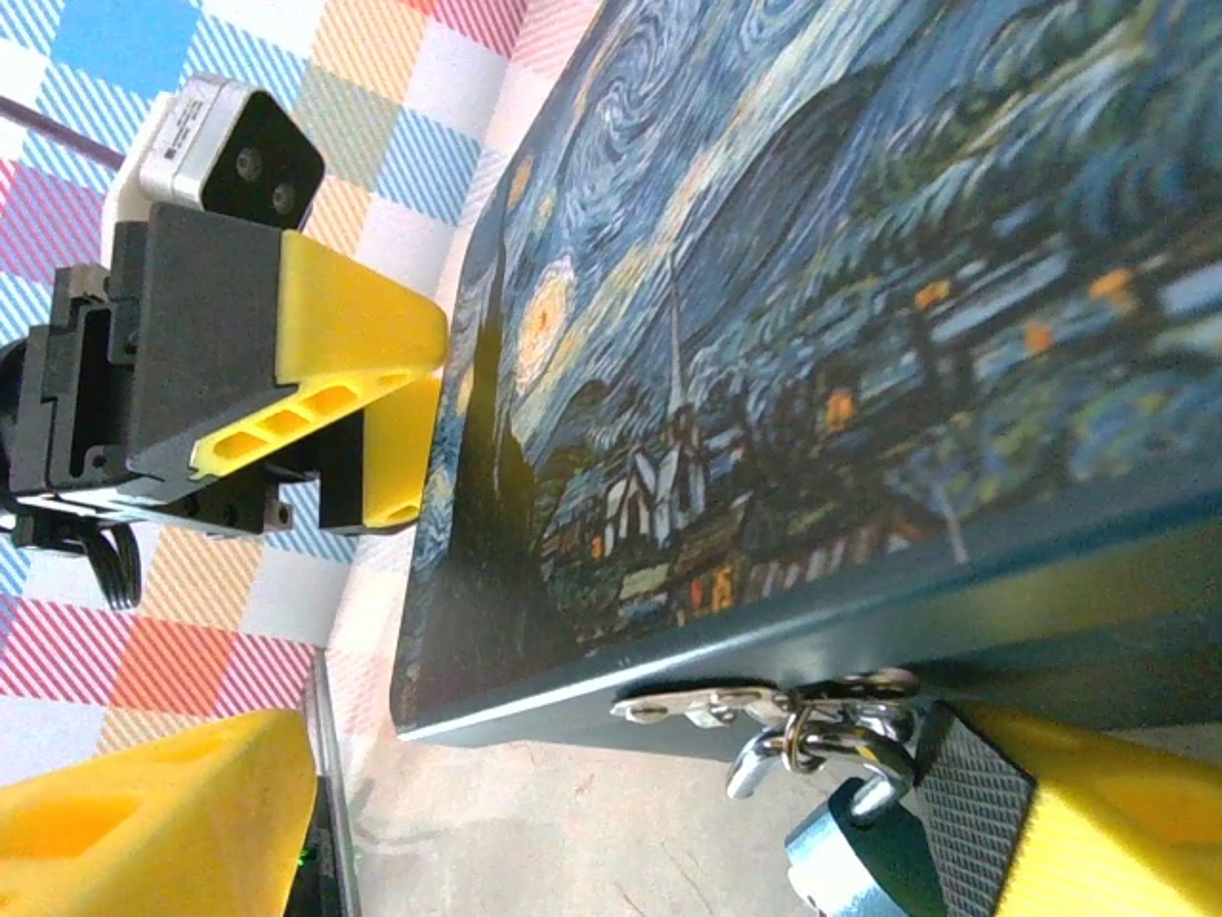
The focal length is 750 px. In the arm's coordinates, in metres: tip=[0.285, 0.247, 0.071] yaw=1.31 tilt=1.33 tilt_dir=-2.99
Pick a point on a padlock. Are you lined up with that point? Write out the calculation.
Padlock: pixel (850, 870)
Spot straight below the gripper: (614, 744)
Gap right in the picture ≈ -0.001 m
Gap up in the picture ≈ -0.012 m
Picture right, in the arm's axes = (cos(yaw), sin(yaw)) = (cos(1.31), sin(1.31)) = (0.258, 0.966)
Picture up, in the arm's axes = (-sin(yaw), cos(yaw)) = (-0.966, 0.258)
Move = gap right × picture right + gap up × picture up = -0.001 × (0.258, 0.966) + (-0.012) × (-0.966, 0.258) = (0.011, -0.004) m
Goal = tip + move = (0.285, 0.247) + (0.011, -0.004) = (0.296, 0.243) m
Distance to move = √(0.011² + (-0.004)²) = 0.012 m
Lined up (within 0.02 m)? 0.012 < 0.02, so yes
